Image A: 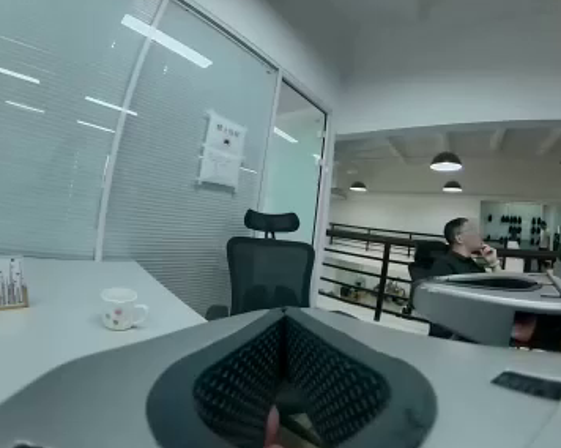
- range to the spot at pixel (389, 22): 2.22 m
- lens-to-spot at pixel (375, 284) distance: 2.99 m
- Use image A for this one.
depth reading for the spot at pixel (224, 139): 1.57 m
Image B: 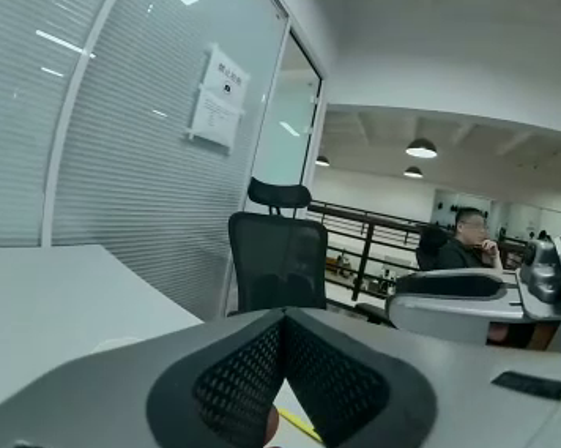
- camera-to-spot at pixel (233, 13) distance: 1.00 m
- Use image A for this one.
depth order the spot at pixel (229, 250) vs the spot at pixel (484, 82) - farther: the spot at pixel (484, 82)
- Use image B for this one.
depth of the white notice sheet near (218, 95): 1.11 m
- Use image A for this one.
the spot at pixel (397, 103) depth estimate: 2.26 m
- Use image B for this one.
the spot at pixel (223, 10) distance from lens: 0.93 m
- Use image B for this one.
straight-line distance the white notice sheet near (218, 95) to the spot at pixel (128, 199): 0.68 m
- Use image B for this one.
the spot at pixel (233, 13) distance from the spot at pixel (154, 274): 1.45 m
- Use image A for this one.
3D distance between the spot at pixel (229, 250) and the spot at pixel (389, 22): 3.30 m
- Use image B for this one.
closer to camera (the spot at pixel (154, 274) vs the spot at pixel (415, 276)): the spot at pixel (415, 276)
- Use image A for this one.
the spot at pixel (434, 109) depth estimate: 2.02 m
